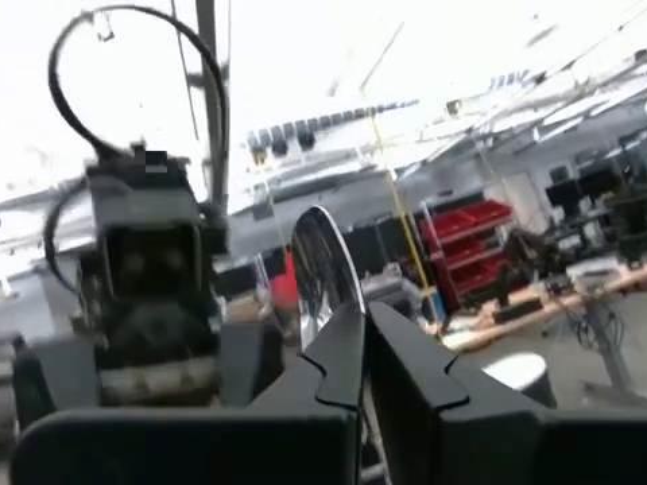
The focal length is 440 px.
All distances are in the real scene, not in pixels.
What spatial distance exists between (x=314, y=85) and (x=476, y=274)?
2.731 meters

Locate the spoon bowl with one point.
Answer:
[322,275]

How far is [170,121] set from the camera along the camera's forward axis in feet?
12.268

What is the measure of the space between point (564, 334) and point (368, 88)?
296.9cm

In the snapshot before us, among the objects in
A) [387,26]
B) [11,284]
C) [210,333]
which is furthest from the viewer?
[11,284]

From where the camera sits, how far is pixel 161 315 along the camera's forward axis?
20.9 cm

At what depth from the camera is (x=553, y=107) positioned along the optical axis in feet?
17.088

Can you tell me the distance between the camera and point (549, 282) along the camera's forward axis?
263.5 cm

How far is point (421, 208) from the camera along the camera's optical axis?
5.153 meters

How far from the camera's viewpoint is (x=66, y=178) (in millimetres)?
3835

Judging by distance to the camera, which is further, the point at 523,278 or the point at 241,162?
the point at 241,162

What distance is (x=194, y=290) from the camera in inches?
8.72

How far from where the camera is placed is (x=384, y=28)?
3528 mm

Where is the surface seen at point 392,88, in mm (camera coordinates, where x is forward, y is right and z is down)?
(4403, 700, -1560)

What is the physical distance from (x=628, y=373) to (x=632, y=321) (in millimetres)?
1332

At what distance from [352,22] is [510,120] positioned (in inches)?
110.58

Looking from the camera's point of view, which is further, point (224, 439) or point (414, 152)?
point (414, 152)

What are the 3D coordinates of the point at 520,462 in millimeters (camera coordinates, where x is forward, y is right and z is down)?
(38, 17, 19)
